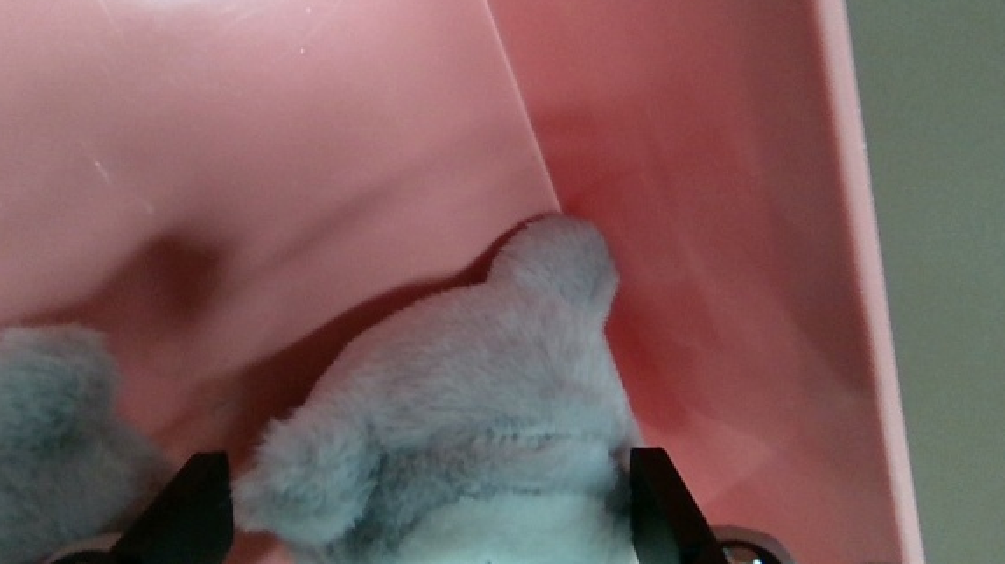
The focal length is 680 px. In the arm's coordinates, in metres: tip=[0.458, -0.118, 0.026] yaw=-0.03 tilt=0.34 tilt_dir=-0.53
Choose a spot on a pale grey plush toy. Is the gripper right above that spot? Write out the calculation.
Pale grey plush toy: pixel (445, 479)
Spot straight below the gripper: (430, 461)
Error right in the picture: about -0.005 m (as if seen from straight overhead; perspective puts the point's pixel right of the landing spot)
Error up in the picture: about 0.018 m (as if seen from straight overhead; perspective puts the point's pixel below the landing spot)
Picture right, in the arm's axes = (cos(yaw), sin(yaw)) = (cos(-0.03), sin(-0.03)) = (1.000, -0.030)
Picture up, in the arm's axes = (-sin(yaw), cos(yaw)) = (0.030, 1.000)
Move = error right * picture right + error up * picture up = -0.005 * (1.000, -0.030) + 0.018 * (0.030, 1.000) = (-0.004, 0.018) m
Target = tip + move = (0.458, -0.118) + (-0.004, 0.018) = (0.454, -0.100) m
Length of the move = sqrt((-0.004)^2 + 0.018^2) = 0.018 m
Lined up (within 0.02 m)? 0.018 < 0.02, so yes
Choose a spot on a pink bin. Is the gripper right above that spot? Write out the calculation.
Pink bin: pixel (212, 137)
Spot straight below the gripper: (430, 461)
Error right in the picture: about -0.042 m
Error up in the picture: about 0.078 m
Picture right, in the arm's axes = (cos(yaw), sin(yaw)) = (cos(-0.03), sin(-0.03)) = (1.000, -0.030)
Picture up, in the arm's axes = (-sin(yaw), cos(yaw)) = (0.030, 1.000)
Move = error right * picture right + error up * picture up = -0.042 * (1.000, -0.030) + 0.078 * (0.030, 1.000) = (-0.040, 0.079) m
Target = tip + move = (0.458, -0.118) + (-0.040, 0.079) = (0.418, -0.039) m
Length of the move = sqrt((-0.040)^2 + 0.079^2) = 0.089 m
Lined up (within 0.02 m)? 0.089 >= 0.02, so no
